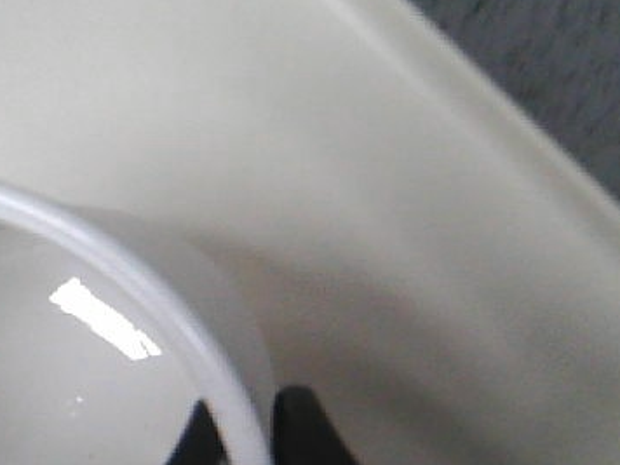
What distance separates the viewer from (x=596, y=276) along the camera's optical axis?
0.23 metres

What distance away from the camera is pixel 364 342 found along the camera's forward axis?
0.22 m

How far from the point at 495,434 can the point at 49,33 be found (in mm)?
155

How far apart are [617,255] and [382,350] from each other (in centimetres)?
6.6

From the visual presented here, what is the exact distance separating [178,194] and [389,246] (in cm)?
5.7

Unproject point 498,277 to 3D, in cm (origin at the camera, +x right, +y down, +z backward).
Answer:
(4.9, 1.2, -22.8)

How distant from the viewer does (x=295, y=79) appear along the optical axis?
0.747 feet

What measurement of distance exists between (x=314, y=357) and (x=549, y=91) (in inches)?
3.78

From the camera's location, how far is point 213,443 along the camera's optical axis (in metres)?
0.10

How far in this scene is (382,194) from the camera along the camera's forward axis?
0.746 feet

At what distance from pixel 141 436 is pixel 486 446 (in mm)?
94

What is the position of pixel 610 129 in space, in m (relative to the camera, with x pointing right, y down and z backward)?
(0.080, -0.028, -0.238)

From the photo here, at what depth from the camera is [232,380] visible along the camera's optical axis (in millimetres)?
99

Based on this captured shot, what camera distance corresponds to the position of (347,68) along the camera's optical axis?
0.752 ft

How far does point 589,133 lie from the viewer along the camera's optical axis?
237mm

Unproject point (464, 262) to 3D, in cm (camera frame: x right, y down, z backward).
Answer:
(4.0, 0.8, -22.7)

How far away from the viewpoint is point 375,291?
225 millimetres

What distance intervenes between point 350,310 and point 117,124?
7.8 centimetres
